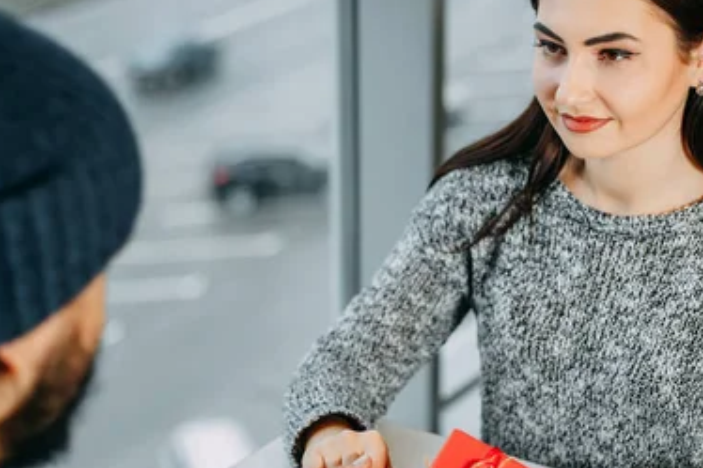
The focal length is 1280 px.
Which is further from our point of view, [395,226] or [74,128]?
[395,226]

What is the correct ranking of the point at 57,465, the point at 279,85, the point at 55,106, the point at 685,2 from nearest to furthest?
1. the point at 55,106
2. the point at 57,465
3. the point at 685,2
4. the point at 279,85

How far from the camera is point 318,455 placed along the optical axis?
1.41m

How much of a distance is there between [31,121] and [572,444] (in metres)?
1.02

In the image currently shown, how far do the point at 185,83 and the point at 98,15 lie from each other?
0.67m

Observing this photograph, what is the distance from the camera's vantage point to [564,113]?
143 centimetres

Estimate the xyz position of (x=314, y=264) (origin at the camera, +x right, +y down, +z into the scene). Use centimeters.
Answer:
(-13, 11, 449)

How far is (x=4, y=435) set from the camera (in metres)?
0.82

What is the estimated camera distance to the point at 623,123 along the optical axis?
1.43m

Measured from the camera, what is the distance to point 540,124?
5.33ft

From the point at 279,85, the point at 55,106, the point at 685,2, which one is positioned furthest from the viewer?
the point at 279,85

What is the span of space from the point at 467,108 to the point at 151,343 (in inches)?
79.3

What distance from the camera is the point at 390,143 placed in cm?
246

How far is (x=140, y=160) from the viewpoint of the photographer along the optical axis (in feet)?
2.66

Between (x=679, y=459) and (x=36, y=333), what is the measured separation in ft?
3.22

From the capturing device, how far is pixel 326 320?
10.4ft

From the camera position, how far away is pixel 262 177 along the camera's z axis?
421 cm

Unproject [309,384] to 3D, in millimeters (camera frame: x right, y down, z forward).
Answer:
(-51, 181, 1543)

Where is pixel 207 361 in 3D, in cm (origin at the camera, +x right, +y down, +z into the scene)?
(-48, 43, 433)

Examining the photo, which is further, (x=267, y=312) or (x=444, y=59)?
(x=267, y=312)

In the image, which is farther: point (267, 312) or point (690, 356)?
point (267, 312)

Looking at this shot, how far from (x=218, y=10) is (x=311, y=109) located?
0.73 m

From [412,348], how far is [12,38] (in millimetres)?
947
